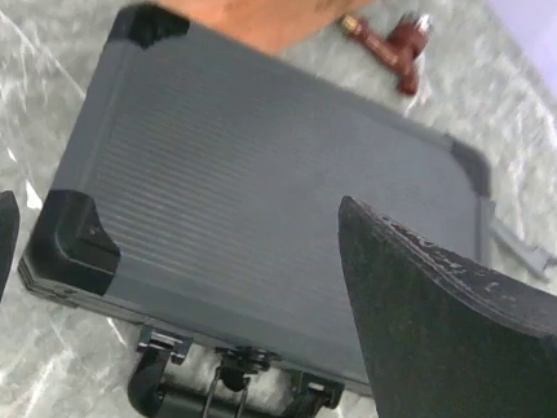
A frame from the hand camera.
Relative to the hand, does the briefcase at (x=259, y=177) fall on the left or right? Right.
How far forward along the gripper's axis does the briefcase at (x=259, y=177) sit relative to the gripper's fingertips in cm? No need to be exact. 14 cm.
